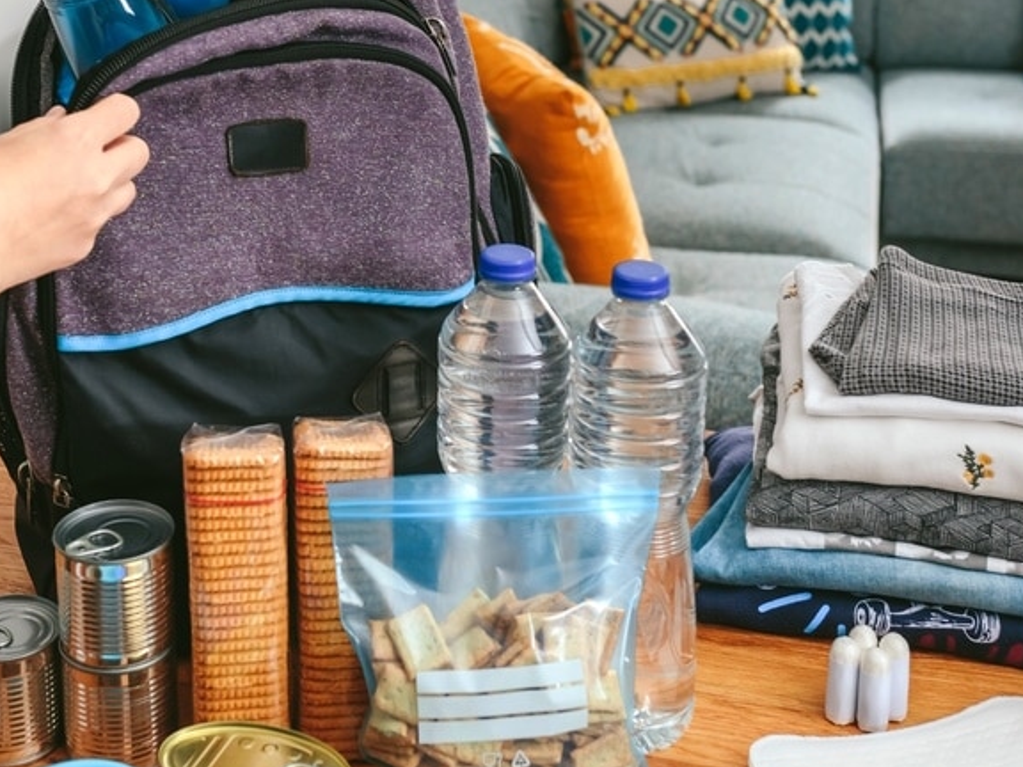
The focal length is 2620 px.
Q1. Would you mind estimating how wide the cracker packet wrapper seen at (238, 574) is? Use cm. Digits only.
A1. 5.8

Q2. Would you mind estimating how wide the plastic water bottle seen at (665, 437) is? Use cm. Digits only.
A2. 8.0

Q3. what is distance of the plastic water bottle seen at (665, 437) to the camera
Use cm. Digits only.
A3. 169.0

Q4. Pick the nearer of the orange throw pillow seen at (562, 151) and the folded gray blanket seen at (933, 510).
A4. folded gray blanket

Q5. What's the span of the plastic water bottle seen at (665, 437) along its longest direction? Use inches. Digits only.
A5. 12.2

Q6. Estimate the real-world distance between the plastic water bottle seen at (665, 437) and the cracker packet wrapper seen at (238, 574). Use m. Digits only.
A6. 0.298

